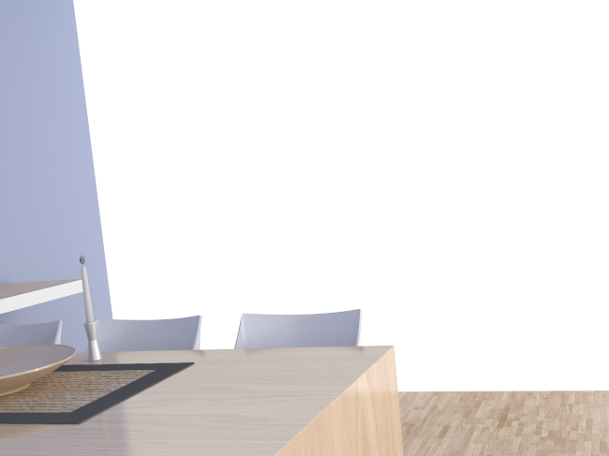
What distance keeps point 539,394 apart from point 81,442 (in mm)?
3069

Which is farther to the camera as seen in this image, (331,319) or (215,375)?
(331,319)

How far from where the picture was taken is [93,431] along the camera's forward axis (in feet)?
6.13

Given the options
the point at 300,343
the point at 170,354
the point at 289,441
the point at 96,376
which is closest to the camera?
the point at 289,441

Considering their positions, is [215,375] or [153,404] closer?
[153,404]

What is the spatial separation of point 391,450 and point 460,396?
2.14m

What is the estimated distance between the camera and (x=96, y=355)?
2692 mm

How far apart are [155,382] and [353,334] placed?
752mm

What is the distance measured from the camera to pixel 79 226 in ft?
16.4

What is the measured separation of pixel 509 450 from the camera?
350cm

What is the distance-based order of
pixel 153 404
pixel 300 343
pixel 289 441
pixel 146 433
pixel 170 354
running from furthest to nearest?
pixel 300 343, pixel 170 354, pixel 153 404, pixel 146 433, pixel 289 441

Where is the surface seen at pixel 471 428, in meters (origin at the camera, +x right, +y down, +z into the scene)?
(0.79, 0.95, 3.85)

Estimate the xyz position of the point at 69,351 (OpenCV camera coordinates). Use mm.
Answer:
(-695, 368, 2476)

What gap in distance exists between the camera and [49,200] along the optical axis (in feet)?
15.6

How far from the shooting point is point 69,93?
5.01m

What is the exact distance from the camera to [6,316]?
4.33m

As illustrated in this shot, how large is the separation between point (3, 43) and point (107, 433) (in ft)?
10.6

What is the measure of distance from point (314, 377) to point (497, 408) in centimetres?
224

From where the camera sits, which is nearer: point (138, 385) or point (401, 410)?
point (138, 385)

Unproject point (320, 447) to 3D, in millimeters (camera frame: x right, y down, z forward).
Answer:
(36, 486, 1818)

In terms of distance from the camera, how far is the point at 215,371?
236cm

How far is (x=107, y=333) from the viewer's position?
3.10 meters

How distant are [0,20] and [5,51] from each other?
0.16 meters
